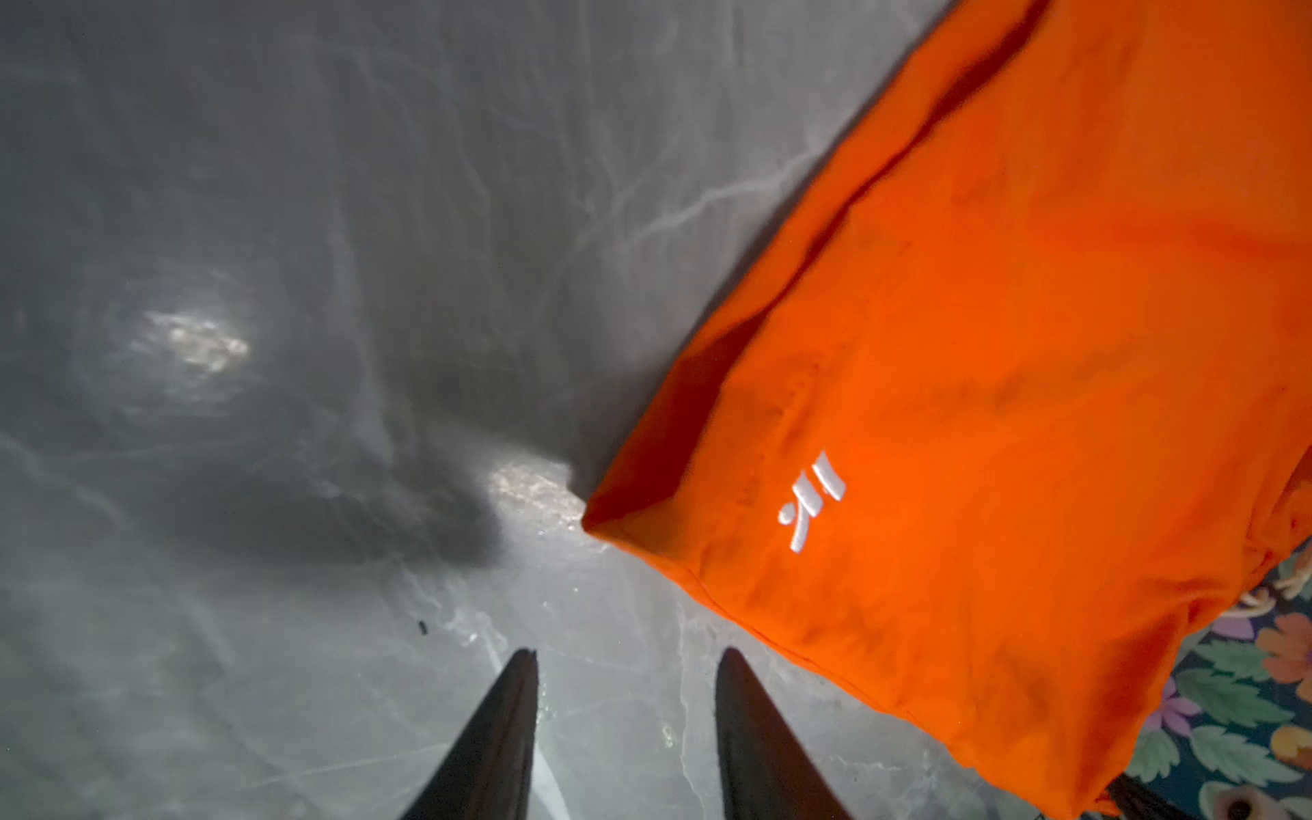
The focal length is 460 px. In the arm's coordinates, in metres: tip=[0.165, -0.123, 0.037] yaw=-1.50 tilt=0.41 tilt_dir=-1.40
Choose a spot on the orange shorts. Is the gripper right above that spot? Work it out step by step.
Orange shorts: at (995, 390)
Spot straight below the gripper: (577, 574)
Gap right in the image ≈ 0.140 m
Gap up in the image ≈ 0.030 m
Image right, in the arm's axes = (cos(yaw), sin(yaw)) = (cos(-1.50), sin(-1.50)) = (0.071, -0.997)
Image up, in the arm's axes = (-sin(yaw), cos(yaw)) = (0.997, 0.071)
Move = gap right * image right + gap up * image up = 0.140 * (0.071, -0.997) + 0.030 * (0.997, 0.071) = (0.040, -0.137) m
Goal = tip + move = (0.165, -0.123) + (0.040, -0.137) = (0.205, -0.260) m
Distance to move = sqrt(0.040^2 + (-0.137)^2) = 0.143 m
Lined up (within 0.02 m)? 0.143 >= 0.02, so no
